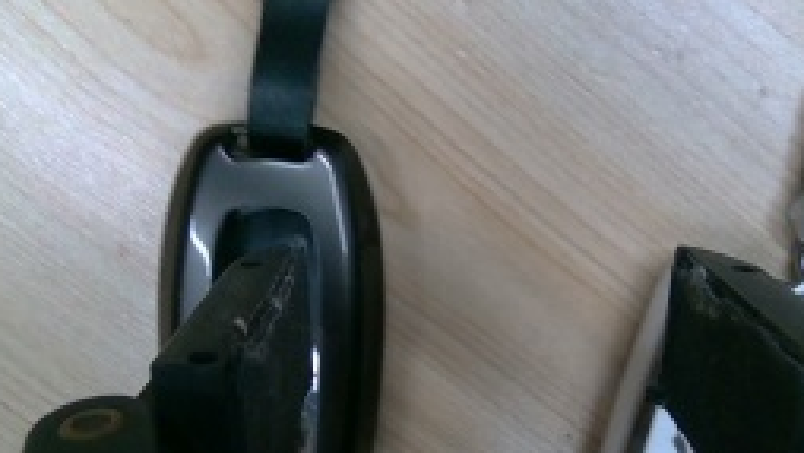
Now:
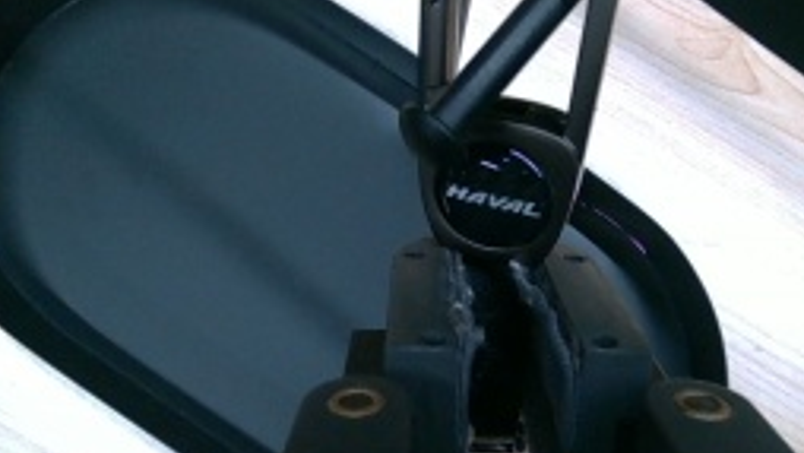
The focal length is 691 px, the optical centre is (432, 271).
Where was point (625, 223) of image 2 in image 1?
out of view
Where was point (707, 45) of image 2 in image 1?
out of view
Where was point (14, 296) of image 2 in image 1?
out of view
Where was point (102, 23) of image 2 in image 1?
out of view
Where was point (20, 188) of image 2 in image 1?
out of view
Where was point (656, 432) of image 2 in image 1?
on the gripper
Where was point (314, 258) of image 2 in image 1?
out of view
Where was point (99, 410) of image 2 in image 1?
out of view
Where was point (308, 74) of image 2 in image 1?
out of view
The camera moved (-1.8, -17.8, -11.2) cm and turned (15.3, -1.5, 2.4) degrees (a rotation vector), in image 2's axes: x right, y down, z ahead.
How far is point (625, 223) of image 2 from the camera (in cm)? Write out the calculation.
In image 1: out of view, so can't triangulate
Depth by eye: about 25.2 cm
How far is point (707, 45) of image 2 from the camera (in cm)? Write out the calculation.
In image 1: out of view, so can't triangulate
Depth by eye: about 27.2 cm
